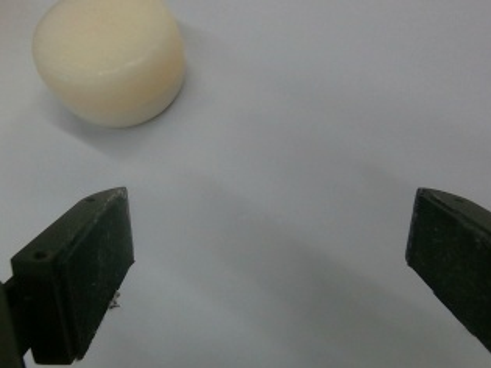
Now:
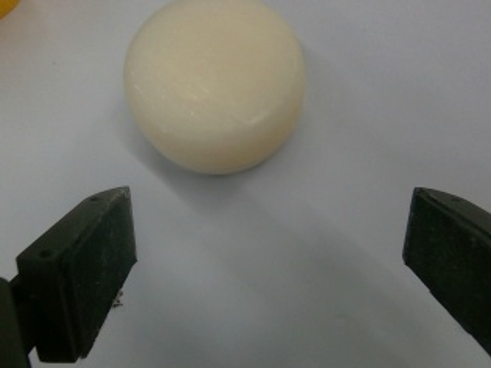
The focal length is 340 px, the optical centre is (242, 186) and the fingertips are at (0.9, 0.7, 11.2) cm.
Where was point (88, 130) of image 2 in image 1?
[19, 117]
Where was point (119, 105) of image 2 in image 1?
[42, 95]
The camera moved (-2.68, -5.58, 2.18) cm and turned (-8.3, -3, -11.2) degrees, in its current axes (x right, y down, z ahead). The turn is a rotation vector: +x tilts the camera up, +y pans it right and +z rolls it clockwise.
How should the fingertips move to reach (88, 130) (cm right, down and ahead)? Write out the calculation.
Match in image 1: (19, 117)
Lens distortion: small
With the camera's turn undone = (19, 117) rotated by (8.3, 3, 11.2) degrees = (56, 25)
Parallax in y = 25 - 130 = -105 px
Pixels from centre = 25 - 186 = -161 px
Depth = (focal length · move down - pixels from centre · move ahead) / parallax = (340 · (-5.58) - (-161) · 2.18) / (-105) = (-1897.2 - (-350.98)) / (-105) = -1546.22 / (-105) = 14.7 cm
Right of the camera = (x - centre x) · depth / focal length = (88 - 242) · 14.7 / 340 = -6.7 cm
Down from the camera = (y - centre y) · depth / focal length = (130 - 186) · 14.7 / 340 = -2.4 cm
Offset = (right, down, depth) - fingertips = (-6.7, -2.4, 14.7) - (0.9, 0.7, 11.2) = (-7.6, -3.1, 3.5) cm
Would the fingertips close on that exact spot? no
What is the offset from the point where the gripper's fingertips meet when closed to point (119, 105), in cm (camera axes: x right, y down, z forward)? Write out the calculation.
Match in image 1: (42, 95)
Lens distortion: small
With the camera's turn undone = (42, 95) rotated by (8.3, 3, 11.2) degrees = (81, 6)
Parallax in y = 6 - 105 = -99 px
Pixels from centre = 6 - 186 = -180 px
Depth = (focal length · move down - pixels from centre · move ahead) / parallax = (340 · (-5.58) - (-180) · 2.18) / (-99) = (-1897.2 - (-392.4)) / (-99) = -1504.8 / (-99) = 15.2 cm
Right of the camera = (x - centre x) · depth / focal length = (119 - 242) · 15.2 / 340 = -5.5 cm
Down from the camera = (y - centre y) · depth / focal length = (105 - 186) · 15.2 / 340 = -3.6 cm
Offset = (right, down, depth) - fingertips = (-5.5, -3.6, 15.2) - (0.9, 0.7, 11.2) = (-6.4, -4.3, 4.0) cm
Would the fingertips close on that exact spot? no
